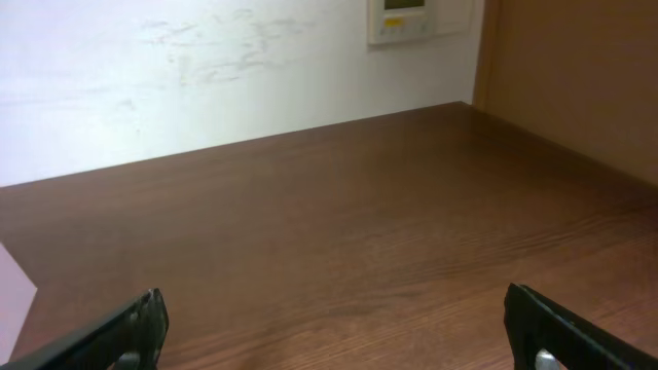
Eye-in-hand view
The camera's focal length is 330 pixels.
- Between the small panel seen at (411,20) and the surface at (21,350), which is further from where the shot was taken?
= small panel seen at (411,20)
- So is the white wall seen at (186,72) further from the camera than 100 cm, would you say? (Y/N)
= N
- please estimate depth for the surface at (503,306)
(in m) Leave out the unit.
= 0.287
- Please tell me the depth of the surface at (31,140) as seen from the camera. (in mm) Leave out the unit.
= 504
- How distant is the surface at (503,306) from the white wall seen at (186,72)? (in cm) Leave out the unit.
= 53.1
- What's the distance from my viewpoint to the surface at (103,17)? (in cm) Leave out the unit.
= 46.4
